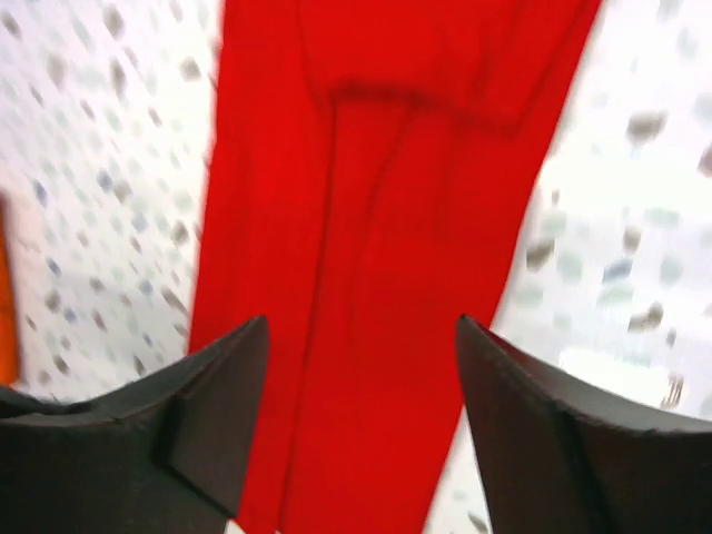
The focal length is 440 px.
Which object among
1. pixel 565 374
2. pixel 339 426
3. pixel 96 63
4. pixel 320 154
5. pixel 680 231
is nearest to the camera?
pixel 565 374

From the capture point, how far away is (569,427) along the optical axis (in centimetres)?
6.7

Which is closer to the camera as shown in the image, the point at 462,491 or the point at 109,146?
the point at 462,491

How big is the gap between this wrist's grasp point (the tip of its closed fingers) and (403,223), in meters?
0.160

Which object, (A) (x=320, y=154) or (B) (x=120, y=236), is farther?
(B) (x=120, y=236)

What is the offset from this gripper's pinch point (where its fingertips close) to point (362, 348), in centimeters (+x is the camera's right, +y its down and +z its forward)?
(-0.1, 3.8, 17.5)

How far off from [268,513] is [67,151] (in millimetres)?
379

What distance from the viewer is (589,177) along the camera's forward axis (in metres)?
0.264

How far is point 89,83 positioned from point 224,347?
1.302 ft

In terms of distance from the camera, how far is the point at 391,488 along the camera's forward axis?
1.094ft

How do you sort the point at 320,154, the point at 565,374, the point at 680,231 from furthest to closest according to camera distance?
the point at 320,154 > the point at 680,231 > the point at 565,374

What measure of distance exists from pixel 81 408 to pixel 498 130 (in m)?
0.261

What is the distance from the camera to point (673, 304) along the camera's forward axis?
0.258 metres

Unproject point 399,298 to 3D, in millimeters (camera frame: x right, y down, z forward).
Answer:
(24, 17, 307)

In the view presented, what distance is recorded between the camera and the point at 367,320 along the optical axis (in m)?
0.318

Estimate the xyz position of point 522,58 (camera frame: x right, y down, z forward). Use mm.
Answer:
(94, -129, 260)

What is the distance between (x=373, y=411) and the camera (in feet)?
1.085

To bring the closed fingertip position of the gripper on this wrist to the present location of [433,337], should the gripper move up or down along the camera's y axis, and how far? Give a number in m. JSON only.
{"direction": "down", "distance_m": 0.026}

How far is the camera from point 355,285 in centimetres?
31.8

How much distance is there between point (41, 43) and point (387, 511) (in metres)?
0.512

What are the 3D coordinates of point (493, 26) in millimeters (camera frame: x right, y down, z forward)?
(78, -150, 262)

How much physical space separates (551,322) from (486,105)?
144 mm

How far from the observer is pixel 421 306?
0.994 ft

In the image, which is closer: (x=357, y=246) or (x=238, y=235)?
(x=357, y=246)

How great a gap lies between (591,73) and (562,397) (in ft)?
0.803

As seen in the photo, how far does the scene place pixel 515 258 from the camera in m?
0.285

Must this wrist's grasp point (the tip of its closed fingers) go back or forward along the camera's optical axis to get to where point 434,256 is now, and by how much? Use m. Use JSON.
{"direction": "forward", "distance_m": 0.145}
